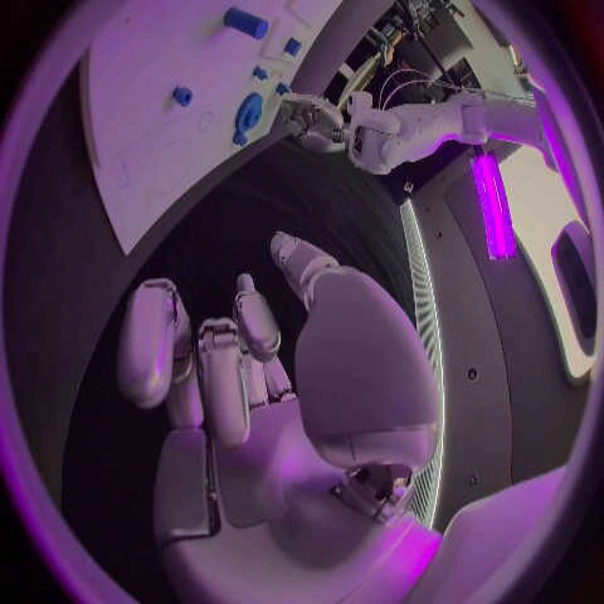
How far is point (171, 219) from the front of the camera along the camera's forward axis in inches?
8.95

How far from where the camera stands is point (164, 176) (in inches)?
5.67

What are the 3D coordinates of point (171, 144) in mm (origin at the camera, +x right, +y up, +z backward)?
(-137, 138, -123)

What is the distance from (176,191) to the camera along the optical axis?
0.19 metres

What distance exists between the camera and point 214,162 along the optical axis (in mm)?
234

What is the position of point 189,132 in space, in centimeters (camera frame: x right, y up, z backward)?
(-12.7, 15.9, -13.6)

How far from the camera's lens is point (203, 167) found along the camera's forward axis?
21.3cm

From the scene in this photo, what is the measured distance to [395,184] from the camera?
94.48 inches

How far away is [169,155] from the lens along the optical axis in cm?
13.1

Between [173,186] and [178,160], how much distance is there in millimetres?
34

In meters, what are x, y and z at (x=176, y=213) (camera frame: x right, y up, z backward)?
(-0.205, 0.121, -0.231)

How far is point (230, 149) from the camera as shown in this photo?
25.1 cm

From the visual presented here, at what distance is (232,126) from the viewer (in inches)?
8.08
